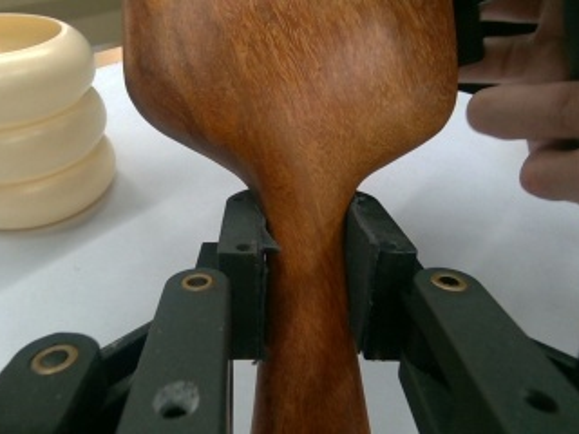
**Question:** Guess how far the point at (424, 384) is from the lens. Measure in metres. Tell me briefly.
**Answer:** Approximately 0.069 m.

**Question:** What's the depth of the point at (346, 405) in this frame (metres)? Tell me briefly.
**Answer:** Depth: 0.082 m.

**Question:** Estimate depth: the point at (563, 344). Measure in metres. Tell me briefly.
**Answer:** Roughly 0.194 m.

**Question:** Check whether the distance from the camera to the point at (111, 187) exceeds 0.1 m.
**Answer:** Yes.

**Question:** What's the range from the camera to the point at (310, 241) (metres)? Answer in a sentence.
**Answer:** I'd estimate 0.080 m.

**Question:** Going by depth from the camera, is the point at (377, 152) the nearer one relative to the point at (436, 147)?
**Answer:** Yes.

